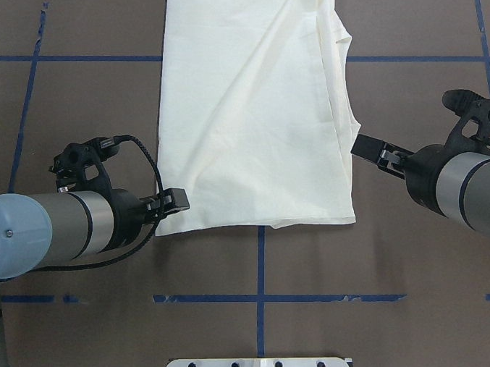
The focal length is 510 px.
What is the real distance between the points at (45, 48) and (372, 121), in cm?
58.7
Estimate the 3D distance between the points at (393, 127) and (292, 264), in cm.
28.3
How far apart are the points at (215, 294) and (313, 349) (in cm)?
16.4
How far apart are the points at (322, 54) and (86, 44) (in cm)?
42.0
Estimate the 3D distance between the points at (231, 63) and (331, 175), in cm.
26.3
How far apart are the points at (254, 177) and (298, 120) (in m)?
0.127
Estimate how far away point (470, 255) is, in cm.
78.6
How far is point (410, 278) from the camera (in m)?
0.768
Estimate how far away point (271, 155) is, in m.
0.829
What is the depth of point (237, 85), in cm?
85.4
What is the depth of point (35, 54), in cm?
89.4
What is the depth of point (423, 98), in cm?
87.5
